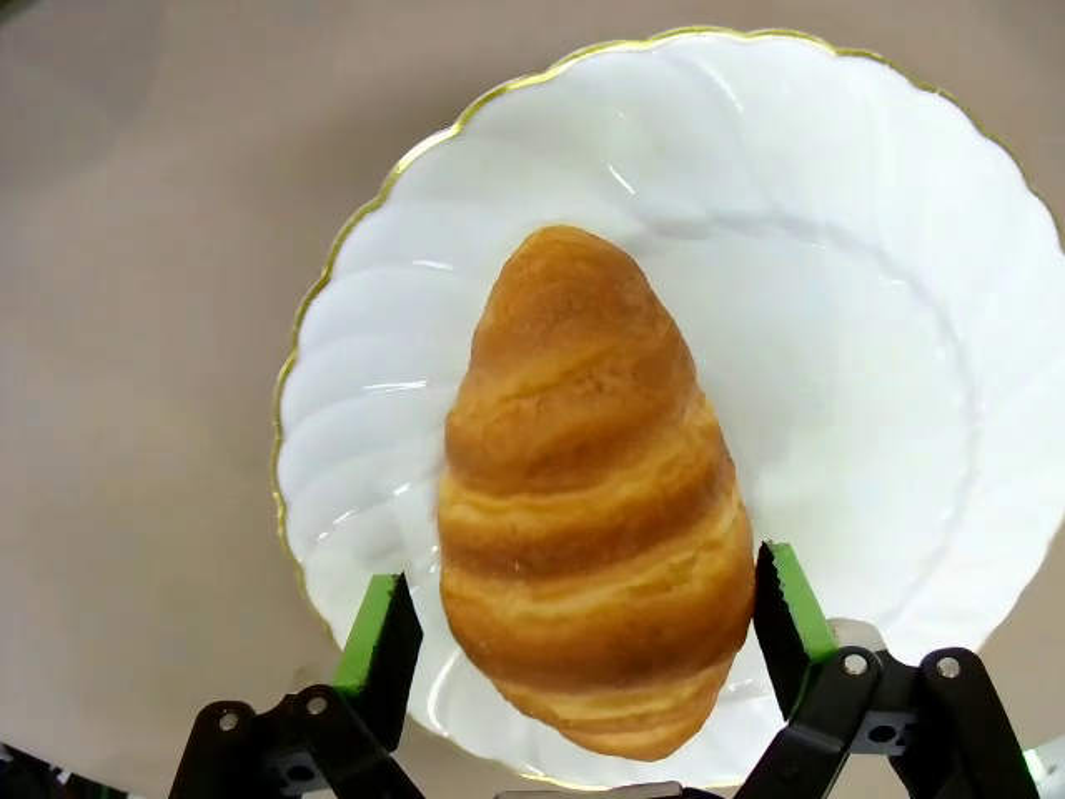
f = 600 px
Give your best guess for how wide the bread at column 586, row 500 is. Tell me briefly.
62 millimeters, roughly.
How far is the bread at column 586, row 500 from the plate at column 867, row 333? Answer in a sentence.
I'd say 79 millimeters.
